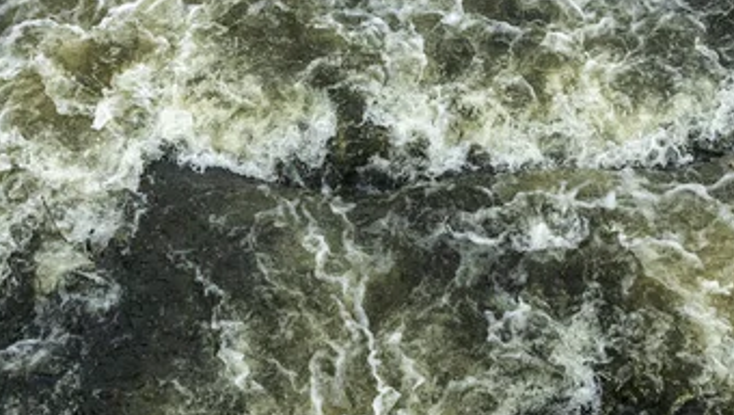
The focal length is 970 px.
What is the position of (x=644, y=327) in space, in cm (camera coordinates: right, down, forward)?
(228, 99, 787)

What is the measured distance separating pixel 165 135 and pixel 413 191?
2.56 m

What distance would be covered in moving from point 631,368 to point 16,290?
5.28m

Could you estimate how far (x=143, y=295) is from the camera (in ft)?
28.6

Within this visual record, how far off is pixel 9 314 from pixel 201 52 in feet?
10.6

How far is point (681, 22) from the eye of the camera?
394 inches

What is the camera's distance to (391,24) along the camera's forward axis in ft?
34.0

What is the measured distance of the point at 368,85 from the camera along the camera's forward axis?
388 inches

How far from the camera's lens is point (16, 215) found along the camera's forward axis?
9370 mm

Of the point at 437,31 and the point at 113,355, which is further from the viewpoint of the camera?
the point at 437,31

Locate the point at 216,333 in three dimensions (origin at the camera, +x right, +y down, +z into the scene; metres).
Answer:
(-1.23, 1.04, 8.36)

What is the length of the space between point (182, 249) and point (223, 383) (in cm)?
147

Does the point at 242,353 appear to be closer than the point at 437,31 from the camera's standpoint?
Yes

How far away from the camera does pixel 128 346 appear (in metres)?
8.41

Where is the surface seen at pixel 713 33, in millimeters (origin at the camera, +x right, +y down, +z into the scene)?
(3651, -1830, 9880)

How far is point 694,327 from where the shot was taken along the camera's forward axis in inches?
307

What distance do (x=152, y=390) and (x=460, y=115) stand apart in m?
3.78

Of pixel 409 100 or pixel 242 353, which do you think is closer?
pixel 242 353

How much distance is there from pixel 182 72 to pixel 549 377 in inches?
195

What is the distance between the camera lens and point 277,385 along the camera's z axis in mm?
7986

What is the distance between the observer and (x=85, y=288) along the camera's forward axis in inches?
347
